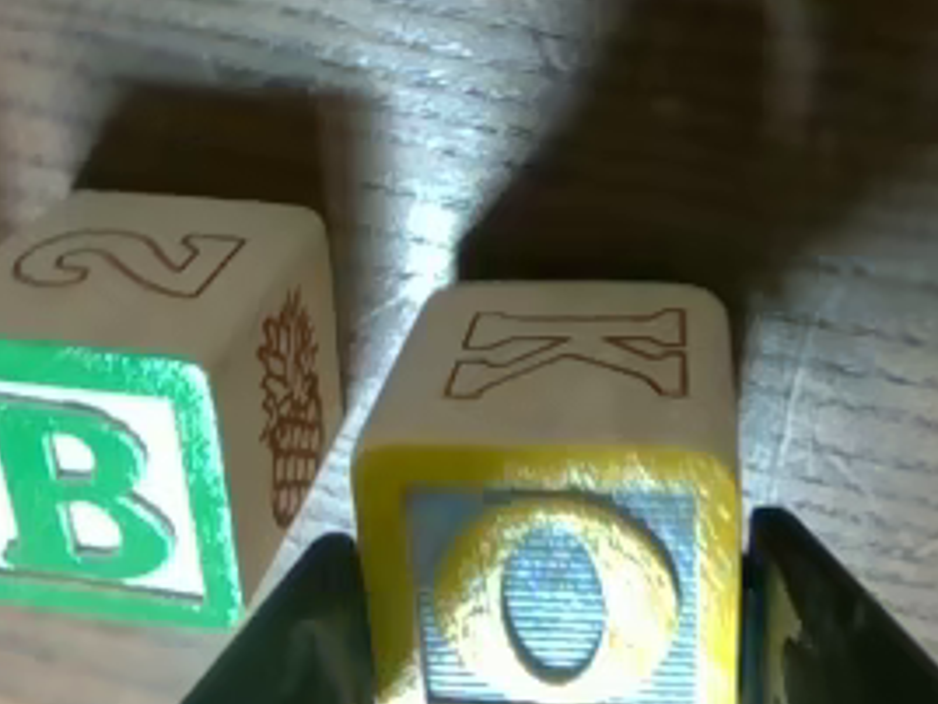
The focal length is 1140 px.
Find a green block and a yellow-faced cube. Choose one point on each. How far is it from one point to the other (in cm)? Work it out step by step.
Green block: pixel (61, 429), depth ≈ 9.8 cm
Yellow-faced cube: pixel (551, 443), depth ≈ 8.8 cm
Gap across the image ≈ 4.2 cm
Depth gap = 9.8 - 8.8 = 1.0 cm
Straight-line distance = √(gap across the image² + depth gap²) = √(4.2² + 1.0²) = 4.3 cm
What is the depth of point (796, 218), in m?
0.112
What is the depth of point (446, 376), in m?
0.098
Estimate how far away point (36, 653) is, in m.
0.156
